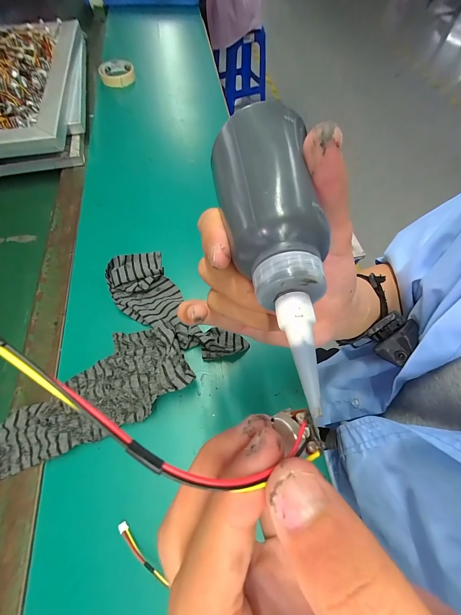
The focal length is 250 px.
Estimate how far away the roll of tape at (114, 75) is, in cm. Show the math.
Opposite edges: (98, 73), (134, 73)
Actual size ≈ 9.0 cm
Size in pixels = 134 - 98 = 36 px
Depth = focal length * actual size / size in pixels = 250 * 9.0 / 36 = 62.5 cm
